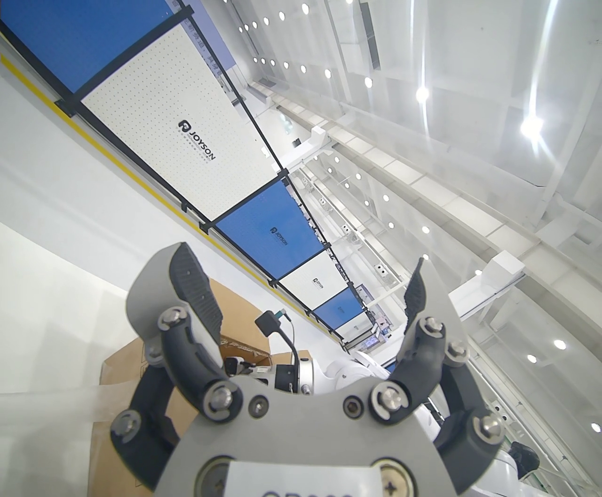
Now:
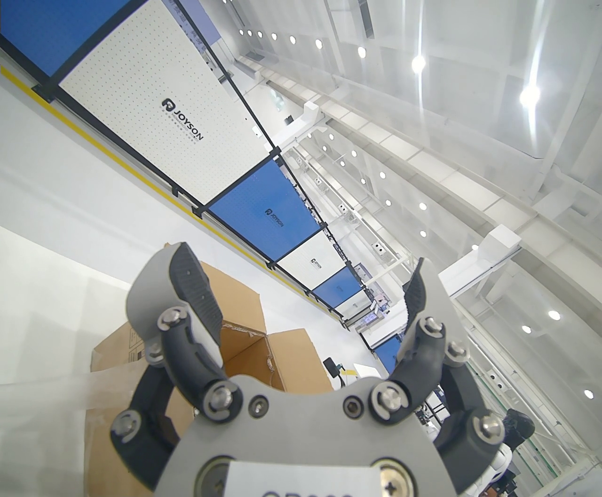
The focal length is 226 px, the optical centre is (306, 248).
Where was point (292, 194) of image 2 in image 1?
[297, 213]
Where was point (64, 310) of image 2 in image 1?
[79, 322]
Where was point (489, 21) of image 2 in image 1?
[492, 55]
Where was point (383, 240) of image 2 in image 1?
[385, 262]
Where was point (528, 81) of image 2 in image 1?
[528, 112]
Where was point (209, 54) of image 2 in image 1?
[224, 79]
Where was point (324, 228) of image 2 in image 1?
[327, 247]
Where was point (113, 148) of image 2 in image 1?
[128, 163]
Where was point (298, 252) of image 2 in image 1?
[301, 271]
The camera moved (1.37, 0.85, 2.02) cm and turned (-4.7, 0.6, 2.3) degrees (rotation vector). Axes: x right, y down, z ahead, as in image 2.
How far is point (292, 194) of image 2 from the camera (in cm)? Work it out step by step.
In image 1: (297, 213)
Lens distortion: small
Corrected for the turn = (297, 213) rotated by (4.7, -0.6, -2.3) degrees = (293, 194)
Shift in x = 293 - 292 = 1 px, too small to triangulate
Estimated depth ≈ 283.8 cm
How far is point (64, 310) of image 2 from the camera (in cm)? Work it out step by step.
In image 1: (79, 322)
Lens distortion: too large to triangulate
Estimated depth ≈ 35.4 cm
